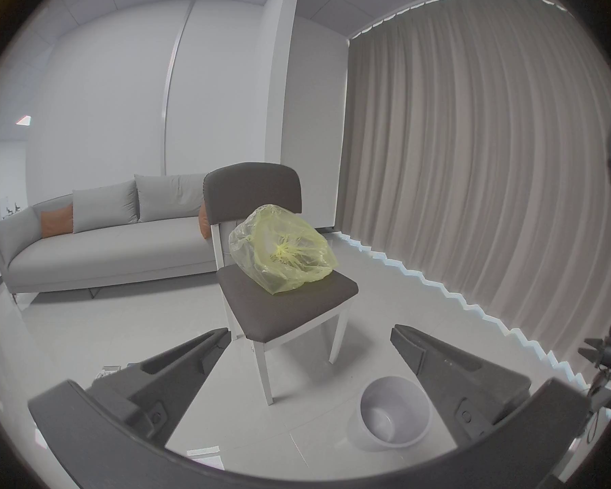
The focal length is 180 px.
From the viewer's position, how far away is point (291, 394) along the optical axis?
0.569 metres

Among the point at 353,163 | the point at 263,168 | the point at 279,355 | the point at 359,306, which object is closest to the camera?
the point at 263,168

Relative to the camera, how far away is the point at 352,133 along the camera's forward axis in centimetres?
190.6

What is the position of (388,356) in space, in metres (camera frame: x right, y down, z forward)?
(0.407, 0.555, 0.733)

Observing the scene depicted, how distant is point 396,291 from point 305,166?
63.93 inches

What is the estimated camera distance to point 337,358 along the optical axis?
0.736 m

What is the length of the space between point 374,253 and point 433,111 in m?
1.525

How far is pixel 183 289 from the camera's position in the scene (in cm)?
109.8

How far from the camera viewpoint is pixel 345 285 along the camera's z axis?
0.552 m

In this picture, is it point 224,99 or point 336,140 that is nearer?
point 224,99

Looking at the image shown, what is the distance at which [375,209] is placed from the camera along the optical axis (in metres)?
1.817

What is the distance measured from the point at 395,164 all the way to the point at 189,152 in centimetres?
199.9

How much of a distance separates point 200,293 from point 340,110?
2495mm

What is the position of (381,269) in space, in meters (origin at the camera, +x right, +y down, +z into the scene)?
(0.714, 0.241, 1.577)

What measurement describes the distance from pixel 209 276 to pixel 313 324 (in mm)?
1126

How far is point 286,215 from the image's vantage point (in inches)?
19.80

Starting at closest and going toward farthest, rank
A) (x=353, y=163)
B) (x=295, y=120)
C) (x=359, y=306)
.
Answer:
(x=359, y=306), (x=295, y=120), (x=353, y=163)

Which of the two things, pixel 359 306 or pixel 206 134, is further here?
pixel 206 134

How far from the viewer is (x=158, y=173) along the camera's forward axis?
1.292 meters

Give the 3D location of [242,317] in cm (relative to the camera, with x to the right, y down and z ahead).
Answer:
(-15.4, 17.9, 40.0)

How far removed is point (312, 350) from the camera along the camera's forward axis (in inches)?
30.72

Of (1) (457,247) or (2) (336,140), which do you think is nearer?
(1) (457,247)

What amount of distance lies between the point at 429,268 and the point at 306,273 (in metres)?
1.363
